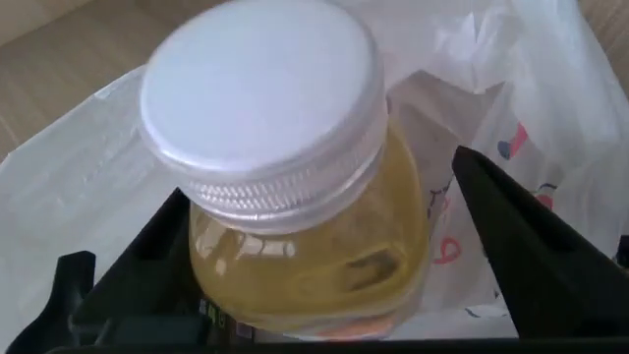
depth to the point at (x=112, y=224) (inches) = 6.8
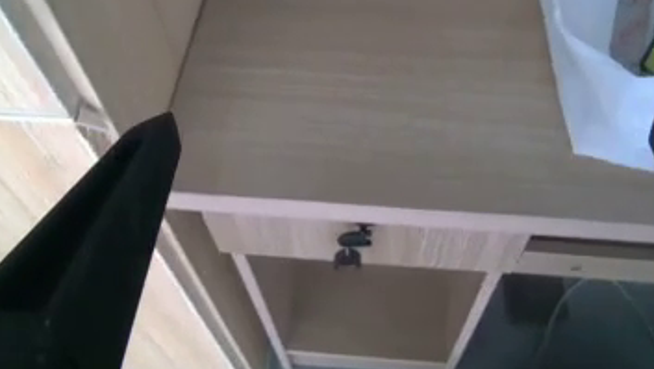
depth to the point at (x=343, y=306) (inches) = 40.3
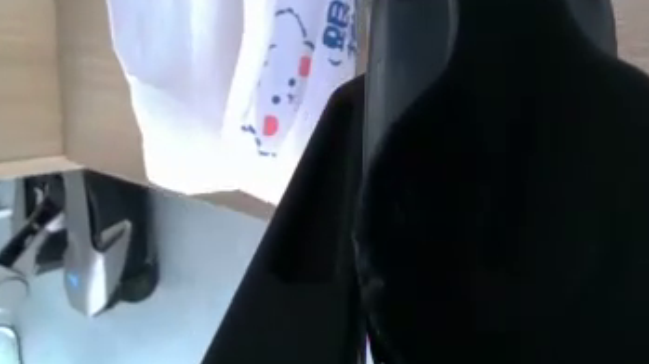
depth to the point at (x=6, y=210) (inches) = 97.6
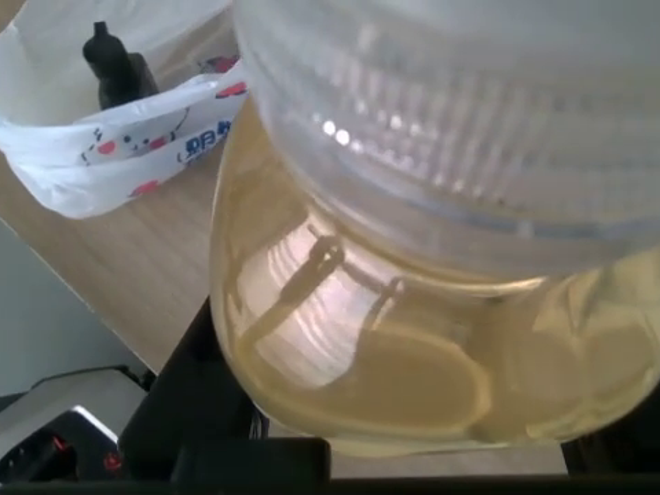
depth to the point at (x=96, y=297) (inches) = 16.2
